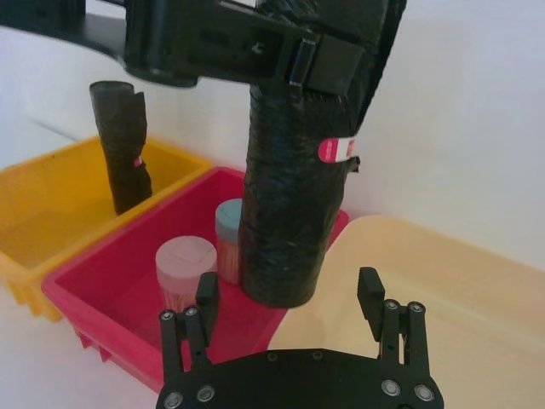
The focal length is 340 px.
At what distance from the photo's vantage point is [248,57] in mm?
109

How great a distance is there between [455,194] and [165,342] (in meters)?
0.320

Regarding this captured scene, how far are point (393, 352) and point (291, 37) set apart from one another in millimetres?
112

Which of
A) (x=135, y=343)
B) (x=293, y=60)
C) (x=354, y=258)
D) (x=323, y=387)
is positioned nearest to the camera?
(x=323, y=387)

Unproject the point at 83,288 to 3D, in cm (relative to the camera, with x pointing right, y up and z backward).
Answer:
(-15.8, -7.0, -27.6)

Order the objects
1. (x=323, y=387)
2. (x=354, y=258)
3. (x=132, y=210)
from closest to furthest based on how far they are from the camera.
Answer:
1. (x=323, y=387)
2. (x=132, y=210)
3. (x=354, y=258)

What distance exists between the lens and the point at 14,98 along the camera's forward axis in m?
0.584

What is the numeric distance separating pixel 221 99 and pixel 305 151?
32.6 cm

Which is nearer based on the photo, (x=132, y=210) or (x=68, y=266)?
(x=68, y=266)

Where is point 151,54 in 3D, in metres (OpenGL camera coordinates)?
(-0.033, 0.041, -0.090)

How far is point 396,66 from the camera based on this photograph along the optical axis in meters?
0.312

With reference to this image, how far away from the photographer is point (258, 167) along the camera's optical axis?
144 millimetres

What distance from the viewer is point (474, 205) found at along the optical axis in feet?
1.095

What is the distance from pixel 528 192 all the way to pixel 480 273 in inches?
3.68

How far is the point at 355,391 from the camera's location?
0.283 feet

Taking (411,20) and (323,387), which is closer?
(323,387)

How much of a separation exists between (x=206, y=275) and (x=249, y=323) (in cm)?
18.2

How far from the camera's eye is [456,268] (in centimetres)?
35.3

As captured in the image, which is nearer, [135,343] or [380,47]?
[380,47]

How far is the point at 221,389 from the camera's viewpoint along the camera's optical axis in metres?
0.087

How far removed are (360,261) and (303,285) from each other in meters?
0.231

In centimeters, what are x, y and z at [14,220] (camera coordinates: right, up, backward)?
(-30.0, -1.8, -38.2)

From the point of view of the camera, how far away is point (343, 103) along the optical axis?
12.6cm
